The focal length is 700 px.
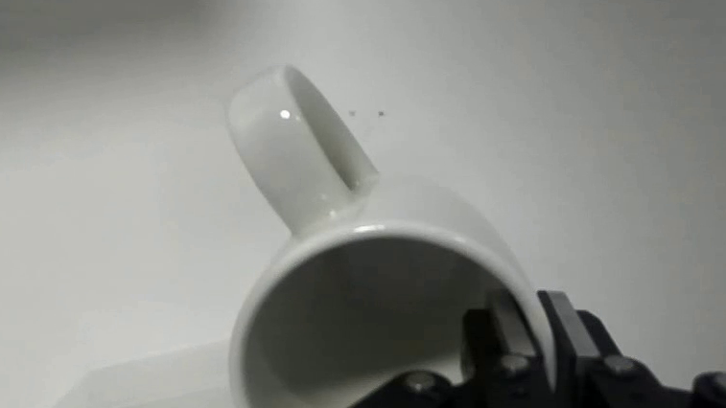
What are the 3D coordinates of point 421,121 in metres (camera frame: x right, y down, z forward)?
(0.022, -0.031, 0.265)

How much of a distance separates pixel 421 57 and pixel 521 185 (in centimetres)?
6.3

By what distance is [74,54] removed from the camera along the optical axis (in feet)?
0.86

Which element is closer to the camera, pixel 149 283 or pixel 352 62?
pixel 352 62

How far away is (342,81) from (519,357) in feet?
0.51

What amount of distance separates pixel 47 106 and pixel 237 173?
71 millimetres

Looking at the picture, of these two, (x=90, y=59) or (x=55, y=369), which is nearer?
(x=90, y=59)

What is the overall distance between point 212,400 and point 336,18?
167 mm

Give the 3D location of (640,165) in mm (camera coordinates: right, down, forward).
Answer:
(108, -15, 268)

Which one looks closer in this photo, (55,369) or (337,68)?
(337,68)

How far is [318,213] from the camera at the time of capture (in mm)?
165

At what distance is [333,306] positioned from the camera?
0.21 m

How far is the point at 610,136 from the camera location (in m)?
0.26

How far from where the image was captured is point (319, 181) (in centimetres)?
16.4

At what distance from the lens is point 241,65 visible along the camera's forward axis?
0.854 ft

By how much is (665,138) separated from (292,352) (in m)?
0.17

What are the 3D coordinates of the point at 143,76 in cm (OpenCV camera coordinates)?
(-7.9, -4.6, 26.3)

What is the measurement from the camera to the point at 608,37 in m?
0.25

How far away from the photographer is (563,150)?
267 millimetres

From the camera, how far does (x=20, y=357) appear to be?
0.31 meters
